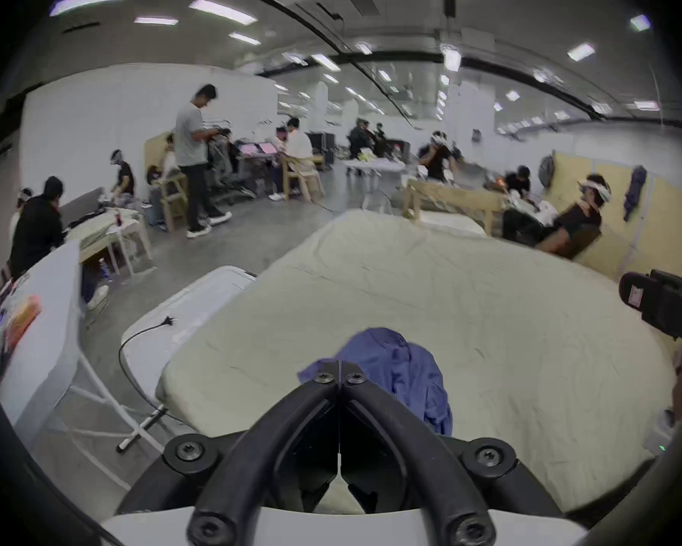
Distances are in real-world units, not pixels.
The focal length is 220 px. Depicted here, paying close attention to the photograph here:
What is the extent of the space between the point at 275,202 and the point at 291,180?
442mm

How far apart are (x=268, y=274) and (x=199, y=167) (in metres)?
2.063

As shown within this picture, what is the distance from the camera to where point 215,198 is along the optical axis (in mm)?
3121

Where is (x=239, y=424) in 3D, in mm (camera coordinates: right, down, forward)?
(-166, 249, 277)

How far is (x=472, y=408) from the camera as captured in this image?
29.8cm

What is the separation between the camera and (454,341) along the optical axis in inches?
17.03

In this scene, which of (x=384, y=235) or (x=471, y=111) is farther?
(x=471, y=111)

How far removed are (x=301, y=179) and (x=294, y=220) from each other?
33.65 inches

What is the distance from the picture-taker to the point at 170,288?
1.292m

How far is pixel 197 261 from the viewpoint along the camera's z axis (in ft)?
5.315

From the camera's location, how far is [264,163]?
3.289 meters

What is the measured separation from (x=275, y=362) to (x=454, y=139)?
274.63 inches

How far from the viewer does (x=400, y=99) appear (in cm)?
553.7

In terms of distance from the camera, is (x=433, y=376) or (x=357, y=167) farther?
(x=357, y=167)

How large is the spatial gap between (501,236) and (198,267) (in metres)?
2.751

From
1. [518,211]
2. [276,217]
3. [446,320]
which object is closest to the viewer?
[446,320]

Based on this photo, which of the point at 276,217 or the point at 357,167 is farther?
the point at 276,217

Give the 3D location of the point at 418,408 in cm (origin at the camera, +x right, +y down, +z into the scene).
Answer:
(11.3, 19.9, 26.7)

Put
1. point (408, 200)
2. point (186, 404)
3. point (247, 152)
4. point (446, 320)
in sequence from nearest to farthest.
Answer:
1. point (186, 404)
2. point (446, 320)
3. point (408, 200)
4. point (247, 152)

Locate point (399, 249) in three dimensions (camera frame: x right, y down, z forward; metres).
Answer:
(0.217, -0.087, 0.790)

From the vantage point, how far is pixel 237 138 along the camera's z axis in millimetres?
3788

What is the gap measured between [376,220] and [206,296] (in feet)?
2.799

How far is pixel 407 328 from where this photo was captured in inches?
18.50
